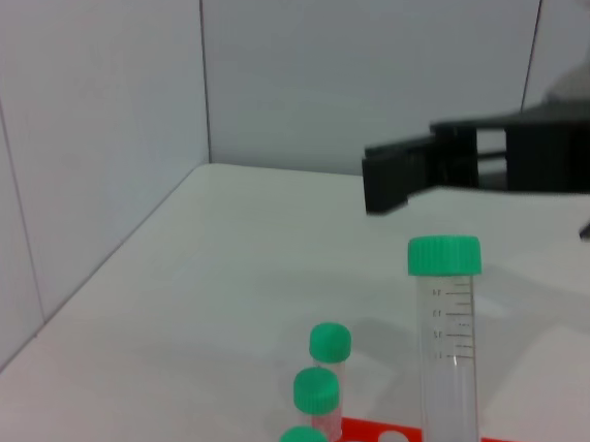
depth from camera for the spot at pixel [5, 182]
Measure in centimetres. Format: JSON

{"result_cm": 42.5}

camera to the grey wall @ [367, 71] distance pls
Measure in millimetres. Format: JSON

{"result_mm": 726}

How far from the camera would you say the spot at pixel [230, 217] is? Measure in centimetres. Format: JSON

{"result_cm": 67.6}

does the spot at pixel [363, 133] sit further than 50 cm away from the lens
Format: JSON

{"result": true}

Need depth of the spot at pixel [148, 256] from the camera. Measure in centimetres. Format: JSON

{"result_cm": 59.8}

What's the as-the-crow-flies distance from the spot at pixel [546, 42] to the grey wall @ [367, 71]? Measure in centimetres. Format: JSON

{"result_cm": 19.1}

